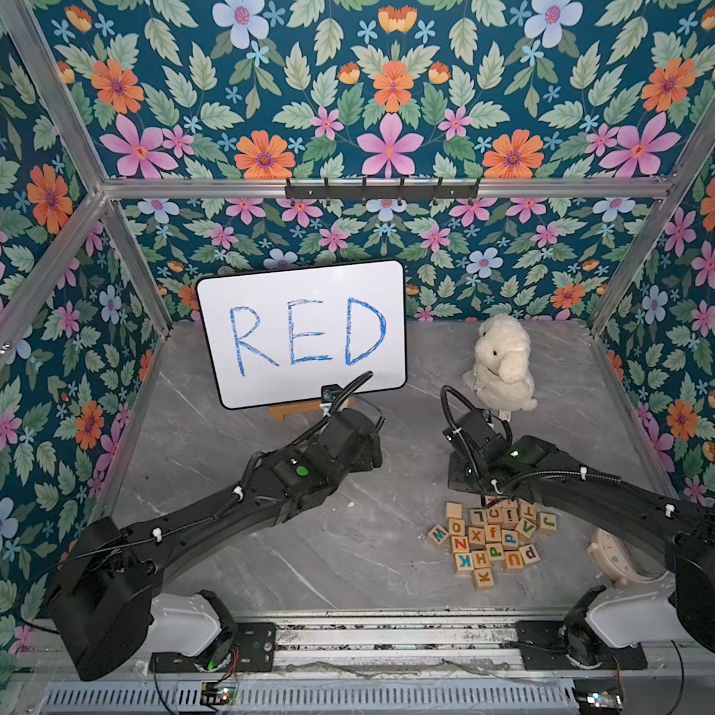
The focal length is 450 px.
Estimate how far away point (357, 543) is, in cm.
86.5
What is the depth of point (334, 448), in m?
0.611
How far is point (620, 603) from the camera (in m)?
0.591
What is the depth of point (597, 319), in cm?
122.8
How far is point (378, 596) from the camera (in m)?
0.811
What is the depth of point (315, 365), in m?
0.978
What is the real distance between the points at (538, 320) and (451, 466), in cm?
67.0
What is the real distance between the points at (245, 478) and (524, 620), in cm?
57.5
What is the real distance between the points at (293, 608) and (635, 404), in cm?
92.3
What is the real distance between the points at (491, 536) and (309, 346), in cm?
51.6
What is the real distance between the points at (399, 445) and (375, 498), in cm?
13.7
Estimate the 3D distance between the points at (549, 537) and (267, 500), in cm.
61.1
